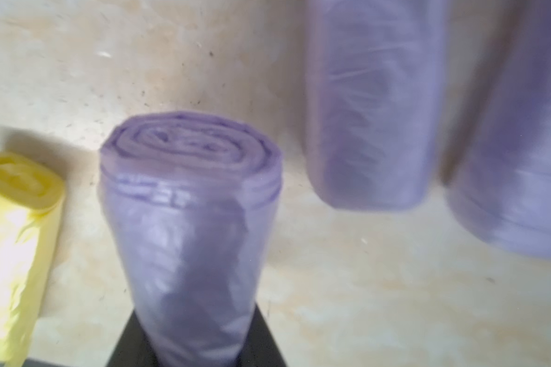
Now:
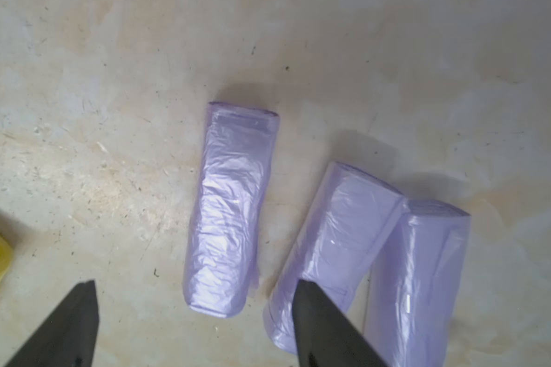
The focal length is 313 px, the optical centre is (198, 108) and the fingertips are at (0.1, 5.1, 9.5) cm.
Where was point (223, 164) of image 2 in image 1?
out of view
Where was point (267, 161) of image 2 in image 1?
out of view
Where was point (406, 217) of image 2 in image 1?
out of view
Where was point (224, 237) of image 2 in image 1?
[380, 76]
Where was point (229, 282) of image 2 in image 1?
[400, 153]
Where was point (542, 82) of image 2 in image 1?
out of view
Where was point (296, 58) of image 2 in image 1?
out of view
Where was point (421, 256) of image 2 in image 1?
out of view
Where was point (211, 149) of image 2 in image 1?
out of view
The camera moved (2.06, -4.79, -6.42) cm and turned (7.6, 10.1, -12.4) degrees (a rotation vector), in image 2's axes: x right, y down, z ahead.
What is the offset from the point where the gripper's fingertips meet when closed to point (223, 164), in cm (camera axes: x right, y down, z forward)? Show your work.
Same point in image 1: out of view, so can't triangulate
Depth ≈ 15.4 cm
Right of the camera ≈ 1.2 cm
Down from the camera ≈ 2.5 cm
Offset = (right, down, depth) - fingertips = (1.2, 2.5, 15.4) - (0.1, 5.1, 9.5) = (1.1, -2.6, 5.9) cm
Between the fingers? no
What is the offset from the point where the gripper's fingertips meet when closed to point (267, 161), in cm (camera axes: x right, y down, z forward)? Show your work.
Same point in image 1: out of view, so can't triangulate
Depth ≈ 15.2 cm
Right of the camera ≈ 3.4 cm
Down from the camera ≈ 2.4 cm
Offset = (right, down, depth) - fingertips = (3.4, 2.4, 15.2) - (0.1, 5.1, 9.5) = (3.3, -2.7, 5.7) cm
Between the fingers? no
